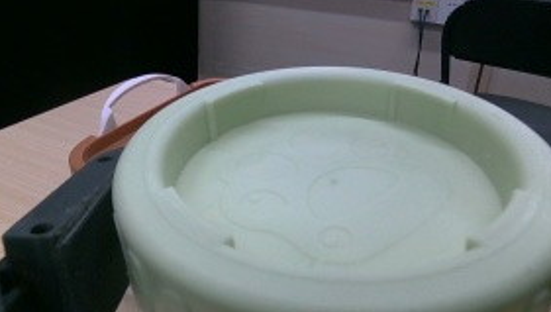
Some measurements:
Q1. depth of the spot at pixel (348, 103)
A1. I'd estimate 4.2 in.

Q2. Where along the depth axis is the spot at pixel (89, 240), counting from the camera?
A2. 2.8 in from the camera.

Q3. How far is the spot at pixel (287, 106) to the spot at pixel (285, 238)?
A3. Estimated: 1.7 in.

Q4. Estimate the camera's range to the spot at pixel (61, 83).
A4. 53.1 in from the camera.

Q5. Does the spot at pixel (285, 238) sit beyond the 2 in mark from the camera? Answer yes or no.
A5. Yes

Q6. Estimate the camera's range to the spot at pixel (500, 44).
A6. Somewhere near 35.1 in.

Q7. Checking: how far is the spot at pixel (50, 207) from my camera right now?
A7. That's 2.8 in.

